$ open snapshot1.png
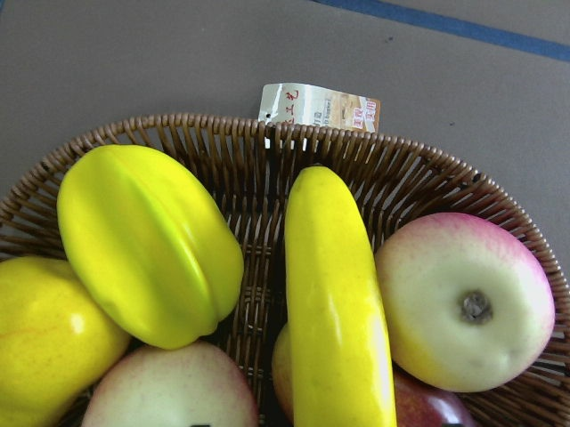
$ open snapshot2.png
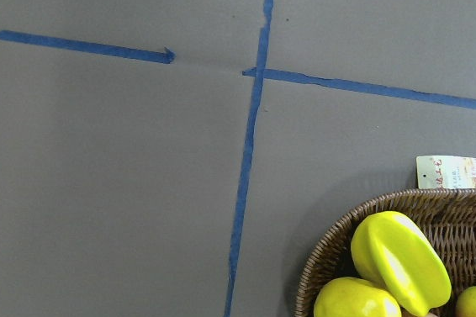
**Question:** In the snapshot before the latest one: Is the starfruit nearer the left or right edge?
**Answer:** left

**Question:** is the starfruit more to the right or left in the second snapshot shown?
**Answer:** right

